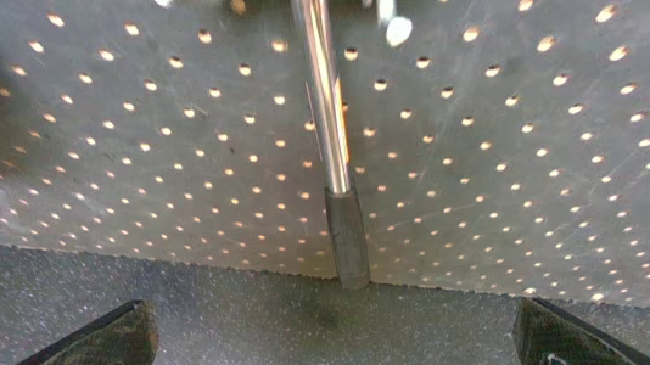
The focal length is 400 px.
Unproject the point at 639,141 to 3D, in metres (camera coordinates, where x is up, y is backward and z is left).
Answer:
(0.017, -0.162, -0.132)

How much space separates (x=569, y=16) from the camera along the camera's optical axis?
0.123 metres

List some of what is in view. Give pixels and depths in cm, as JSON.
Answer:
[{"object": "pegboard", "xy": [582, 144], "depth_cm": 16.6}, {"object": "hammer", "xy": [320, 107], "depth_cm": 15.1}, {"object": "table", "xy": [436, 327], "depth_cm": 28.5}]

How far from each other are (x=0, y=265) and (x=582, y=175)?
1.230ft

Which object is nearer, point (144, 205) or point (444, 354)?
point (144, 205)

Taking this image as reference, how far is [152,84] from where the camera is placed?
0.164 m

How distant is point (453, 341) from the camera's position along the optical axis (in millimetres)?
281

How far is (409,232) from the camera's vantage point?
236 mm

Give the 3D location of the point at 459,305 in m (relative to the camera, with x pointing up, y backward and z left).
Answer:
(-0.092, -0.293, -0.100)

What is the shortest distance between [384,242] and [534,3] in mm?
160

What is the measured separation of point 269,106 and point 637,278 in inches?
10.65

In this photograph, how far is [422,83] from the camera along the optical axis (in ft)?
0.489

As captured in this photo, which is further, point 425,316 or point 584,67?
point 425,316

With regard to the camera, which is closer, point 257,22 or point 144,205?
point 257,22

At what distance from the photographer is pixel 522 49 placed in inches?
5.26

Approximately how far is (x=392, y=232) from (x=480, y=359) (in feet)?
0.406

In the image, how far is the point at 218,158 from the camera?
0.197 meters

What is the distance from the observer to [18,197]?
0.789ft
